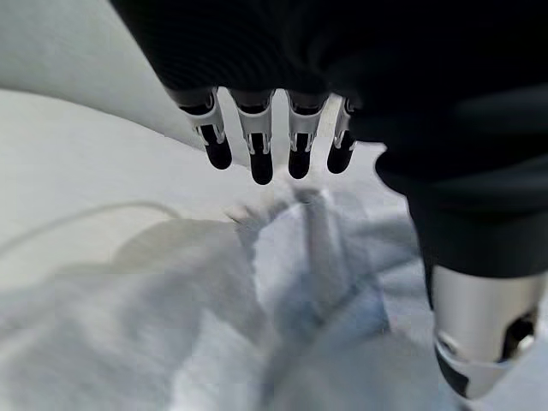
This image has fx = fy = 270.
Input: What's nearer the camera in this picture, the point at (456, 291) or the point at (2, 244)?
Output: The point at (456, 291)
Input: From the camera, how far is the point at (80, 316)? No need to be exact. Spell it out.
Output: Twelve centimetres
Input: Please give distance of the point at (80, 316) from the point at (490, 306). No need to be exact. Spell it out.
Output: Fifteen centimetres
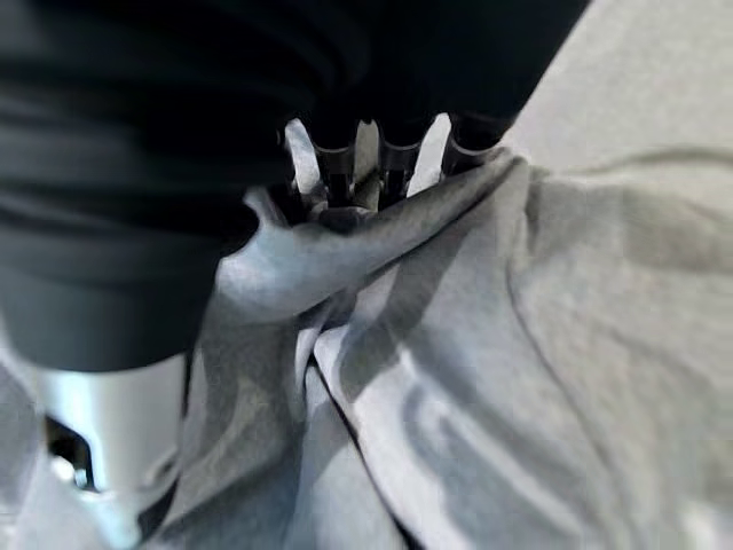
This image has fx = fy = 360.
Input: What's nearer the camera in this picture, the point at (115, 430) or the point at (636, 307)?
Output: The point at (115, 430)
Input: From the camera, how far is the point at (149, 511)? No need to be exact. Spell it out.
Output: Eight centimetres
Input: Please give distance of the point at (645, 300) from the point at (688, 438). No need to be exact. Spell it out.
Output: Four centimetres
